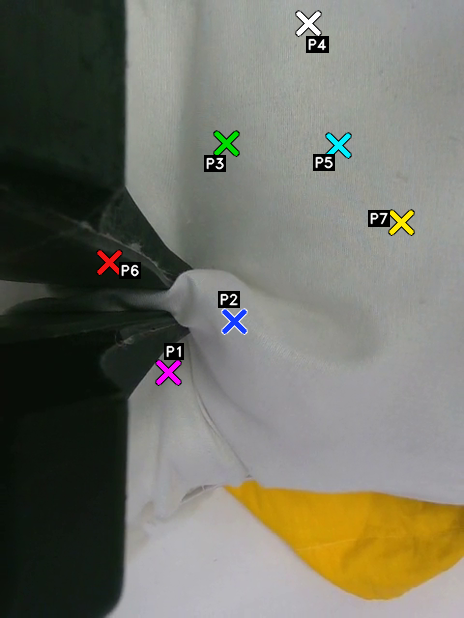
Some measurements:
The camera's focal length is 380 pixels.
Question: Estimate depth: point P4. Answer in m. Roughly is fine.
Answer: 0.10 meters

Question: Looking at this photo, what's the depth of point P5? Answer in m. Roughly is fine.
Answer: 0.10 meters

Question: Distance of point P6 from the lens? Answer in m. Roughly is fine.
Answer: 0.07 meters

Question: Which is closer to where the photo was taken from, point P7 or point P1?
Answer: point P7

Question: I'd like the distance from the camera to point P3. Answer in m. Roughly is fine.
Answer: 0.10 meters

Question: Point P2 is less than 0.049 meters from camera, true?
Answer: no

